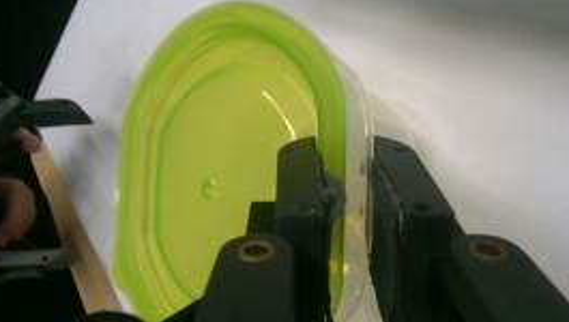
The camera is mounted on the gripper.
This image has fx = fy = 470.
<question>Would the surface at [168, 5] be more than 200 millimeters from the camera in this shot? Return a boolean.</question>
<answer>true</answer>
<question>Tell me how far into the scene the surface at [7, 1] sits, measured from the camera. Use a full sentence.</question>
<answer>The range from the camera to the surface at [7, 1] is 514 millimeters.</answer>
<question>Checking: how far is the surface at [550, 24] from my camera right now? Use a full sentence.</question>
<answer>The surface at [550, 24] sits 139 millimeters from the camera.</answer>
